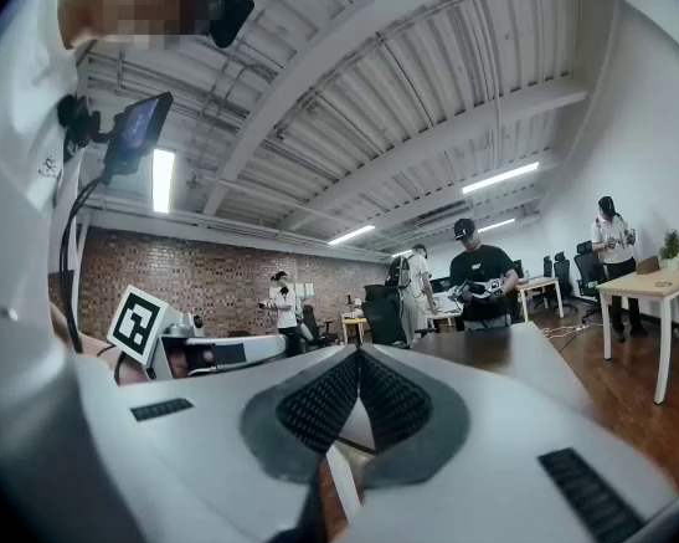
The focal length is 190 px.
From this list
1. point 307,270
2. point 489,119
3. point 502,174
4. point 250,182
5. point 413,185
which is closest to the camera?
point 489,119

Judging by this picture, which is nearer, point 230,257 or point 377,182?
point 377,182

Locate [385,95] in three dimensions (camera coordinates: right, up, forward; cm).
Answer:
(42.8, 175.8, 137.3)

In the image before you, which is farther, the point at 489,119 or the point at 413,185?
the point at 413,185

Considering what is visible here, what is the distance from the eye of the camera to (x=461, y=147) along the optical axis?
2040 mm

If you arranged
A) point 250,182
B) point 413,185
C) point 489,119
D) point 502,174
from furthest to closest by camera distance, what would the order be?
point 413,185 → point 250,182 → point 502,174 → point 489,119

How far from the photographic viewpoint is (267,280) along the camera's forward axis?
12.720 feet

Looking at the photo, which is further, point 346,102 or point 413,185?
point 413,185

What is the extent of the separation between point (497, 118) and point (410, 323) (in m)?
2.439

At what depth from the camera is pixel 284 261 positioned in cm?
427.1

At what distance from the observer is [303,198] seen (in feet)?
10.620

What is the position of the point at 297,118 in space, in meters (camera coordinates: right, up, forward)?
(-0.483, 1.605, 1.613)

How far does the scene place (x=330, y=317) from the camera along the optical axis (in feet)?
16.276

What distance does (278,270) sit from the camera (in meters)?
4.108

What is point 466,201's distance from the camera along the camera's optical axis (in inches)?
142.06

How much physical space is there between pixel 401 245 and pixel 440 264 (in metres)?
1.648

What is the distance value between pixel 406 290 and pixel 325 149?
2039 millimetres

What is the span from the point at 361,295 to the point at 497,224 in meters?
4.571

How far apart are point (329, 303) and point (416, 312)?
3223mm

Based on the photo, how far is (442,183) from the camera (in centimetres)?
298.4

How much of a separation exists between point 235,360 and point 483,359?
0.971 metres

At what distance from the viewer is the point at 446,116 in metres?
1.554

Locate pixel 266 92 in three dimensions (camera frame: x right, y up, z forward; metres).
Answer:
(-0.670, 1.505, 1.157)
